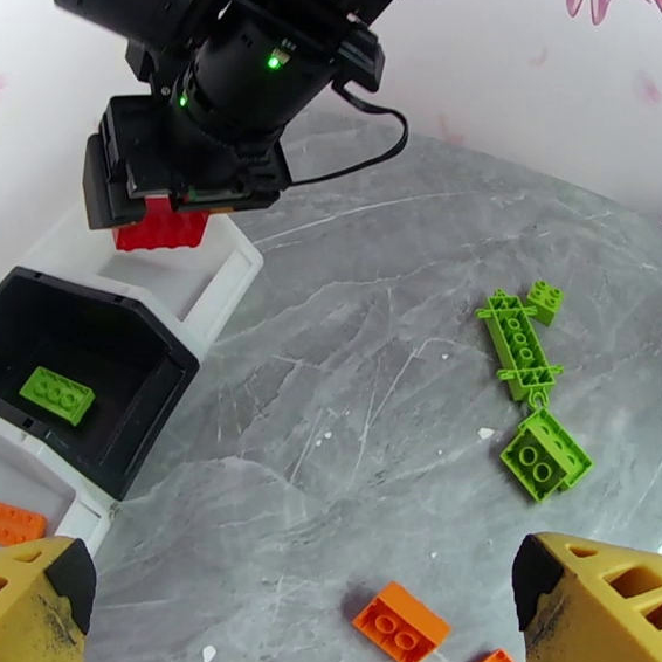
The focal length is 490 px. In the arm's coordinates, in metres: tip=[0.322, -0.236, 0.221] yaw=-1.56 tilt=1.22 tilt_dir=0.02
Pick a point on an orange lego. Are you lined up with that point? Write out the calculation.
Orange lego: at (8, 522)
Spot straight below the gripper: (318, 649)
Offset right in the picture ≈ -0.220 m
Offset up in the picture ≈ 0.063 m
Picture right, in the arm's axes = (cos(yaw), sin(yaw)) = (cos(-1.56), sin(-1.56)) = (0.011, -1.000)
Picture up, in the arm's axes = (-sin(yaw), cos(yaw)) = (1.000, 0.011)
Move = offset right × picture right + offset up × picture up = -0.220 × (0.011, -1.000) + 0.063 × (1.000, 0.011) = (0.061, 0.221) m
Goal = tip + move = (0.322, -0.236) + (0.061, 0.221) = (0.383, -0.015) m
Length of the move = √(0.061² + 0.221²) = 0.229 m
Lined up (within 0.02 m)? 0.229 ≥ 0.02, so no
